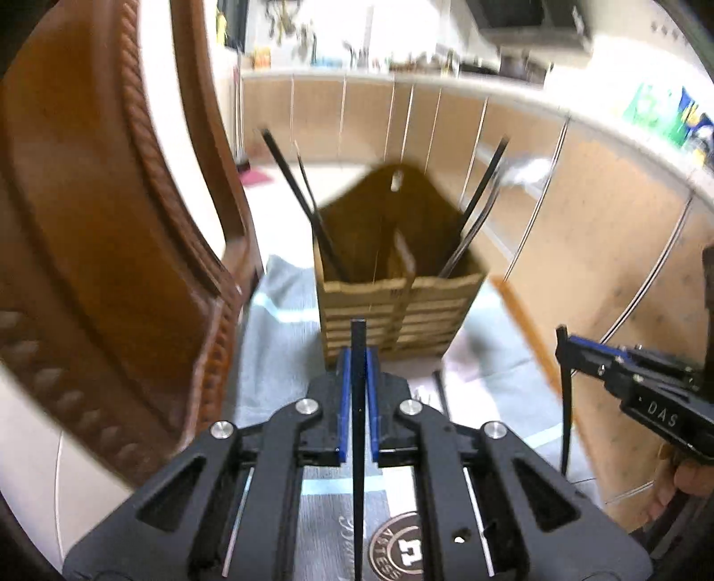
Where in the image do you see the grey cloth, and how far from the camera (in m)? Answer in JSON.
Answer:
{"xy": [272, 358], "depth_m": 0.282}

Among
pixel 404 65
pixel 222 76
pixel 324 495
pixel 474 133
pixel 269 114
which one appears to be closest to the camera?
pixel 324 495

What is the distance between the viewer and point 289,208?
1436 millimetres

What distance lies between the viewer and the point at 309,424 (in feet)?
0.231

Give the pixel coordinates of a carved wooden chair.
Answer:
(112, 268)

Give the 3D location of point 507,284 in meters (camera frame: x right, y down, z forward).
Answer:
(0.253, -0.001, 0.415)

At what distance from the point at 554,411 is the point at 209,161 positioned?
0.465m

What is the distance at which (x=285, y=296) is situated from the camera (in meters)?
0.354

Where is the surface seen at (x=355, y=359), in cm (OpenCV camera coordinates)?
(-0.1, 3.1, 10.9)

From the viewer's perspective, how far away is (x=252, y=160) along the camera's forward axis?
6.280ft

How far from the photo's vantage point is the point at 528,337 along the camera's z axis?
32.1 cm

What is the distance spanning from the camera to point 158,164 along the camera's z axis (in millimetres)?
131

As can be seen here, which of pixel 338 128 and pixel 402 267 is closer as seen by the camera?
pixel 402 267

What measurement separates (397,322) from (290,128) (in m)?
2.044

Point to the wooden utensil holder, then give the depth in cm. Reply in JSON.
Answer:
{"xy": [402, 309], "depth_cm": 23.2}

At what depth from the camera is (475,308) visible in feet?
1.136

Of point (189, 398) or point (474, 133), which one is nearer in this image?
point (189, 398)

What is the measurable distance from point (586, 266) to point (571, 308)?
118 millimetres

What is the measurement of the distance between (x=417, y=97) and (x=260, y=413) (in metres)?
1.721

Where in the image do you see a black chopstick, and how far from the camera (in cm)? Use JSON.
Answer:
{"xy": [358, 447], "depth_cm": 10.5}

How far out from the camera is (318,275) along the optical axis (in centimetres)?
19.8
